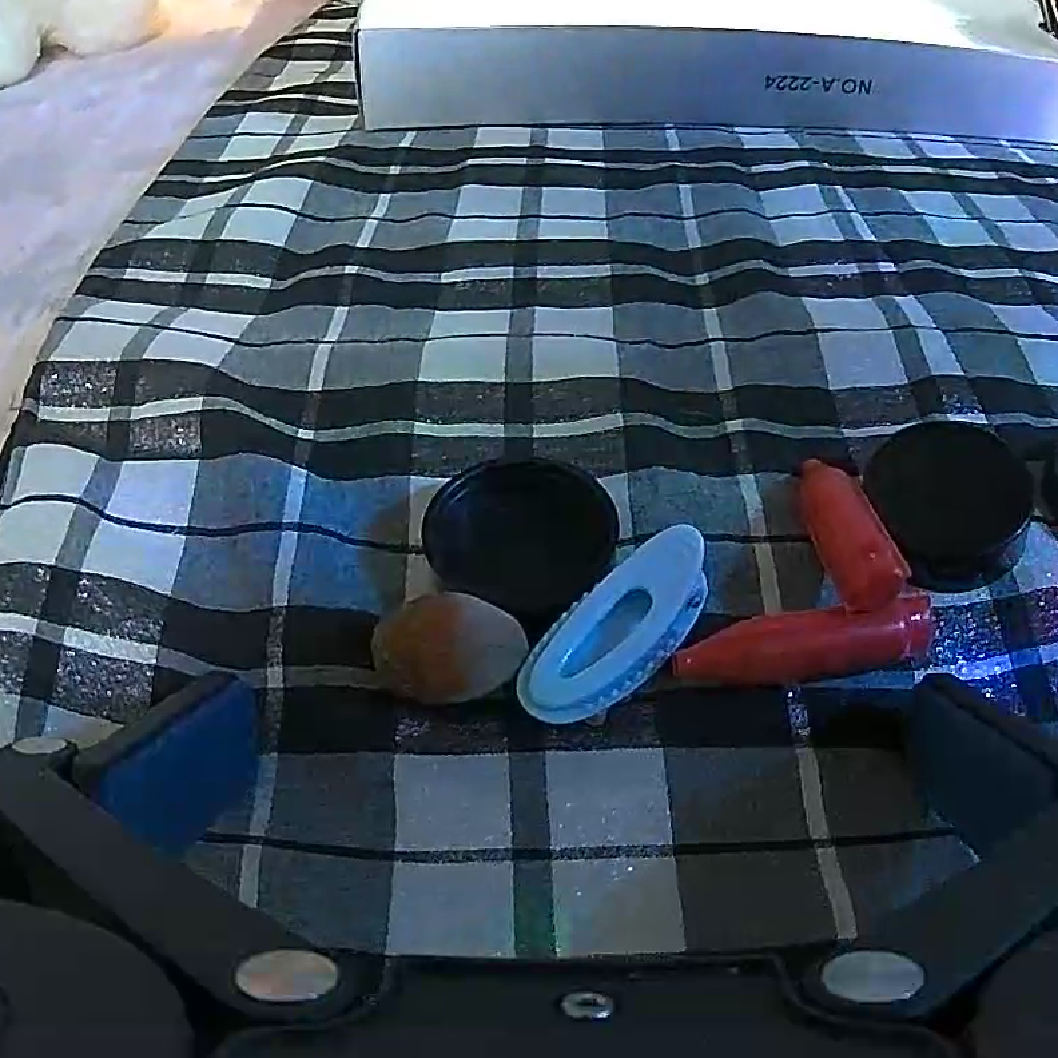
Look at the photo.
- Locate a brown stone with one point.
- (448, 649)
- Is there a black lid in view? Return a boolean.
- True
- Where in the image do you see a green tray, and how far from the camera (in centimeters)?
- I don't see the green tray anywhere in the frame.
